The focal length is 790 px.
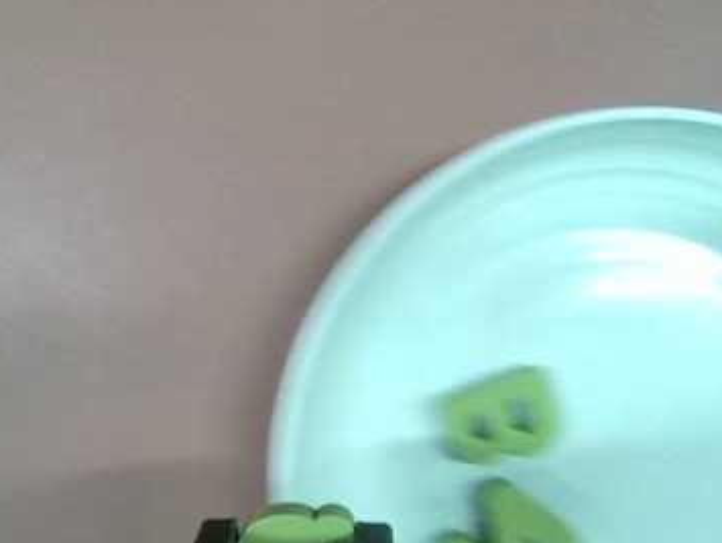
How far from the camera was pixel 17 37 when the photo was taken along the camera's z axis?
0.752 feet

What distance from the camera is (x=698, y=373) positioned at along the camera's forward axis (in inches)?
8.89

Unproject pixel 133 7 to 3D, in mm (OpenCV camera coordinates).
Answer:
(-66, -77, 230)

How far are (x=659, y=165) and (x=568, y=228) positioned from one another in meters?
0.03

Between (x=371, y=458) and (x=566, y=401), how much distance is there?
58mm

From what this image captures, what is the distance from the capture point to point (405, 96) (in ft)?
0.76

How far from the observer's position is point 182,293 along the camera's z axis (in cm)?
23.0

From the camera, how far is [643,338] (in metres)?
0.23

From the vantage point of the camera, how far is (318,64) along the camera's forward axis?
23.0 cm

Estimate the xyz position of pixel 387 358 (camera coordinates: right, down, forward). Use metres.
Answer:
(0.007, 0.024, 0.220)

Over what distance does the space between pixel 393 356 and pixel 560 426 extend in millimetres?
52

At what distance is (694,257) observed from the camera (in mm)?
224

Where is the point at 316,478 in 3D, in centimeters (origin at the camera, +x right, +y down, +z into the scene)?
(-1.2, 5.7, 21.5)

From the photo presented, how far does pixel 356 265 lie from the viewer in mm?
211

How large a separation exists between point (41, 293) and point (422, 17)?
13.7 centimetres

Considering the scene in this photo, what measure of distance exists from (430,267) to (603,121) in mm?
59

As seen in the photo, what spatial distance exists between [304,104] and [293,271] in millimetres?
48

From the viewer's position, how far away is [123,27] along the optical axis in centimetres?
23.0
